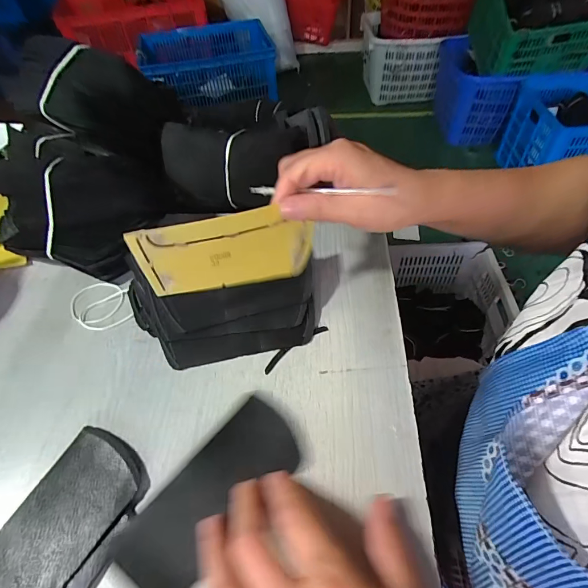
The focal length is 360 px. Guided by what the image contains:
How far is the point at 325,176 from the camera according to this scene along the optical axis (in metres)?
0.28

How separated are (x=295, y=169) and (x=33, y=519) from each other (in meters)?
0.31

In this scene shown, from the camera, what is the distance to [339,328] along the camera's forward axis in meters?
0.33

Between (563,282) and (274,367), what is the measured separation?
23.2cm

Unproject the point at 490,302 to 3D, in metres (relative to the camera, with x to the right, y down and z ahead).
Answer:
(0.565, 0.029, 1.007)

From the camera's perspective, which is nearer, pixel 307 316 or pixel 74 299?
pixel 307 316

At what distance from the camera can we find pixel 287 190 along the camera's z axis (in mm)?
287

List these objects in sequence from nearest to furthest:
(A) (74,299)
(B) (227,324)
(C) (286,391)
(C) (286,391), (B) (227,324), (A) (74,299)

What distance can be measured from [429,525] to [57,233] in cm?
41.3

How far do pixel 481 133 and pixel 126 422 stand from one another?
1.97 metres

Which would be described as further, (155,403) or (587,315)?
(155,403)

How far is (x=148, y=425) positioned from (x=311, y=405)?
5.20 inches

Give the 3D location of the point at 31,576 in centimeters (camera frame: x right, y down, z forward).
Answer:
(-16.6, 18.0, 22.1)

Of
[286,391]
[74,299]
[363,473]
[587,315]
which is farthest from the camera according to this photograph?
[74,299]

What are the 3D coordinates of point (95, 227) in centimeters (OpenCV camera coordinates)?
(-19.8, -6.5, 36.8)

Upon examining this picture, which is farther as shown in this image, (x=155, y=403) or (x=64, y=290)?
(x=64, y=290)

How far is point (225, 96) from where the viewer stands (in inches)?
76.82

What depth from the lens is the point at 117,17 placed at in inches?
74.56

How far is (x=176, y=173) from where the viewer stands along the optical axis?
0.41m

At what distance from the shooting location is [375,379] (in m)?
0.30

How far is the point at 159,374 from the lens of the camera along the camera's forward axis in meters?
0.32

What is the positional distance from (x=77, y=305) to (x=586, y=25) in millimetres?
1925

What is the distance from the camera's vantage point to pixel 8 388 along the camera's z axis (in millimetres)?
315
